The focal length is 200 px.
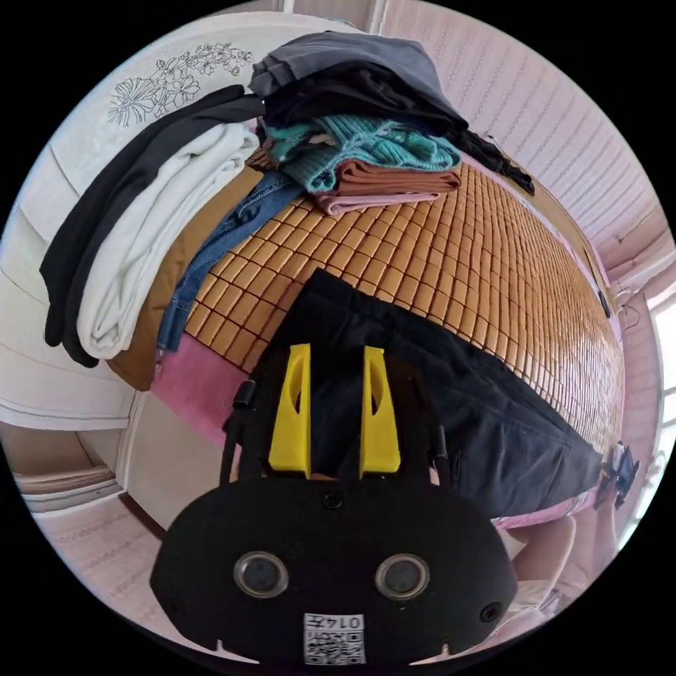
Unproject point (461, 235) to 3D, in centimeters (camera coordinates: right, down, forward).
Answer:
(25.9, -23.2, 33.7)

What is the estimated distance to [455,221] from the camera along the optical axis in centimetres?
34.6

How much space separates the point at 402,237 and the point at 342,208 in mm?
118

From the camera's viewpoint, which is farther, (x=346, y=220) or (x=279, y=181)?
(x=346, y=220)

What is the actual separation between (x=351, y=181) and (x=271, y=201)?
0.410ft

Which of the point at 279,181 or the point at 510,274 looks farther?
the point at 510,274

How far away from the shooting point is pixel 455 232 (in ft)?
1.100

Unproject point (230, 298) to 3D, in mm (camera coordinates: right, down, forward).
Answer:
(-157, -67, 255)

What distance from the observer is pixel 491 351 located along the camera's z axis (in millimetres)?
270

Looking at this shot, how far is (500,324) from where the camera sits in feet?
0.942

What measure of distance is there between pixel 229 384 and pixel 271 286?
145 millimetres

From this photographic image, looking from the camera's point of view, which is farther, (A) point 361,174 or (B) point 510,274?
(B) point 510,274

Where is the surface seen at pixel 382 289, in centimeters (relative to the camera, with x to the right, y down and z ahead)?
(6.3, -8.0, 28.0)

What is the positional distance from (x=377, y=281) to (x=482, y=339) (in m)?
0.195

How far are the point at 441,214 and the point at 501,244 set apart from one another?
179 mm

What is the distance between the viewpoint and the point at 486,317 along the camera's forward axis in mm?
285

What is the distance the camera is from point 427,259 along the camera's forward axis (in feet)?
1.002

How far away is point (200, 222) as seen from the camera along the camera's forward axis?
0.184 m

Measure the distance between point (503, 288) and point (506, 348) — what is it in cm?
13.6

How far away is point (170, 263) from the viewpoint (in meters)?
0.176

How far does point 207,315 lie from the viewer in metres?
0.246
